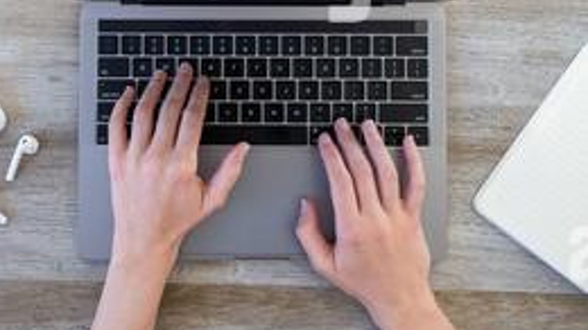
The camera sees the laptop keyboard @ (x=277, y=75) at a depth of 1.2 meters.
From where the picture was taken, the black keyboard key @ (x=256, y=134) is about 1.2 meters away.
In this image, the depth of the silver laptop @ (x=267, y=96) is roughly 1.2 meters.
The distance between the lens and the laptop hinge @ (x=258, y=1) is 1.2 meters.
